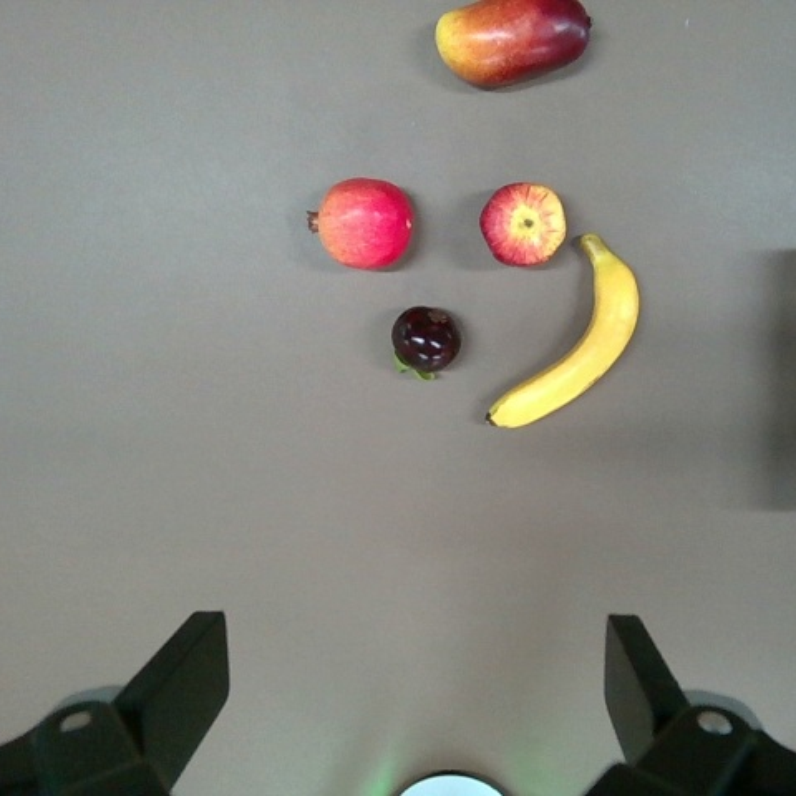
If the hand keeps moving straight where it points, how far until the fingertips are level with the banana?
A) 44.1 inches
B) 16.3 inches
C) 9.9 inches
D) 26.8 inches
=> B
If the hand keeps moving straight where it points, how far until the fingertips are level with the red-and-yellow apple at (523, 216)?
A) 25.4 inches
B) 14.6 inches
C) 44.2 inches
D) 8.4 inches
=> B
If the hand keeps moving straight where it points, how far until the fingertips are level with the uniformly red round fruit at (364, 216)?
A) 14.5 inches
B) 30.1 inches
=> A
If the hand keeps moving straight where it points, how far until the fingertips are level with the small dark fruit at (427, 340)?
A) 8.9 inches
B) 5.1 inches
C) 15.6 inches
=> C
To get my fingers lined up with the banana, which way and how far do I move sideways?
A) right 4.1 inches
B) left 4.1 inches
=> A
